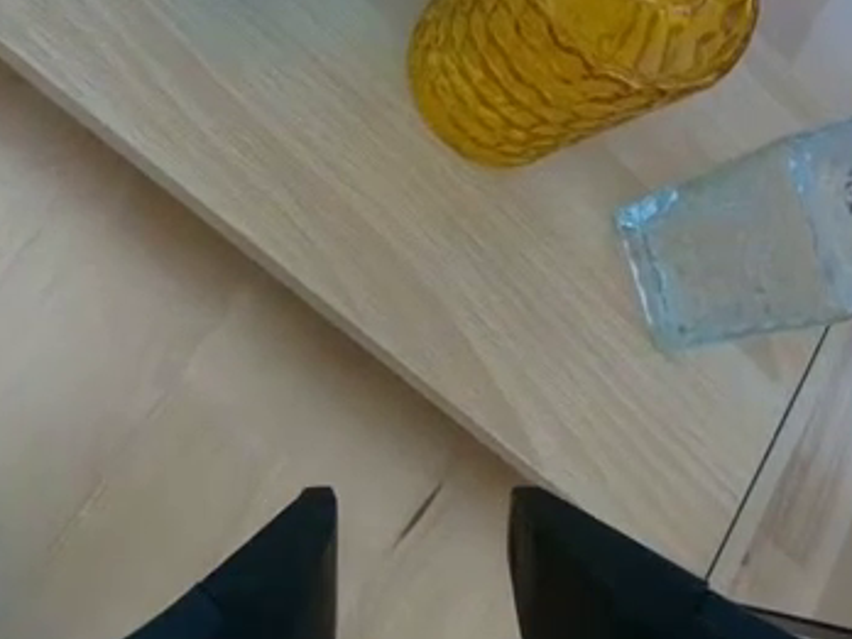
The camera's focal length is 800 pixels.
- What's the planar correction from the current tool axis to the amber vase at pixel (581, 25) (millimetres)?
- 44 mm to the right, 70 mm up
- What depth would a depth sensor at the camera report for the amber vase at pixel (581, 25) (millimetres)?
- 182 mm
